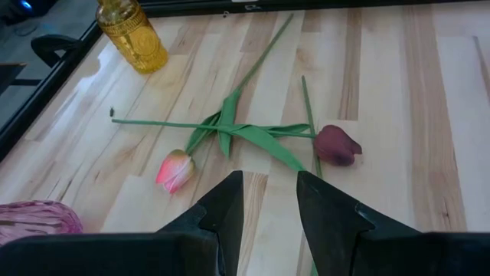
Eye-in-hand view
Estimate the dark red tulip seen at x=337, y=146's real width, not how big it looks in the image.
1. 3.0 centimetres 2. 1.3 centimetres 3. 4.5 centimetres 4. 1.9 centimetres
3. 4.5 centimetres
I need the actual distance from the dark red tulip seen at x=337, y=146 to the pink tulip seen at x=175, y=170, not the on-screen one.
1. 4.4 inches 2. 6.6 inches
2. 6.6 inches
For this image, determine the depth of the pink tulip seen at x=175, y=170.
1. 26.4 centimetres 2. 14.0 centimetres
1. 26.4 centimetres
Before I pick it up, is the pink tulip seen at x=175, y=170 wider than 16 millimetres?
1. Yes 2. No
1. Yes
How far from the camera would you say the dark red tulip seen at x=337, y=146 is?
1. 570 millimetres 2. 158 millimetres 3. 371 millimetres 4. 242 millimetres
4. 242 millimetres
